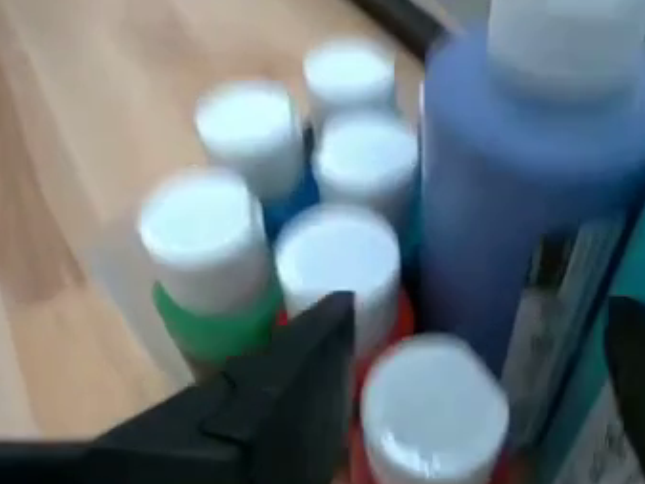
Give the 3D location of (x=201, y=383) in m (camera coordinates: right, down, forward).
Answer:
(-0.013, 0.016, 0.076)

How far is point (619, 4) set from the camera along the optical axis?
0.09 meters

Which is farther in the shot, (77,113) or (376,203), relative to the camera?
(77,113)

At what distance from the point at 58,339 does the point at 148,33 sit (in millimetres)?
209

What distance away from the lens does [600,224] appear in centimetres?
10.4

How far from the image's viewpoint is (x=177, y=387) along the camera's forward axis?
0.23 m

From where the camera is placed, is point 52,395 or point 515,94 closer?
point 515,94

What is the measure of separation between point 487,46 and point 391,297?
5.5 centimetres

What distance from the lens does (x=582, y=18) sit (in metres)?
0.09

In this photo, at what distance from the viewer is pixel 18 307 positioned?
0.26 meters

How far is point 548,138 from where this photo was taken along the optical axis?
97mm

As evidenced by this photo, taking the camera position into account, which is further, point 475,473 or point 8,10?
point 8,10

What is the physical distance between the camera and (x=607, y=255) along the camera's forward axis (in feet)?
0.36

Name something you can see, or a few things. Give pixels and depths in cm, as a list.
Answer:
- red bottle (429, 425): 11.8 cm

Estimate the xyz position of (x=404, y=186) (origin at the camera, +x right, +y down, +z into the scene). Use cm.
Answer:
(2.0, -1.3, 14.8)

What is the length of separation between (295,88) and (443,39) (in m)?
0.08

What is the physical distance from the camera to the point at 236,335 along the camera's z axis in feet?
0.49

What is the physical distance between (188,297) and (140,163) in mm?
185
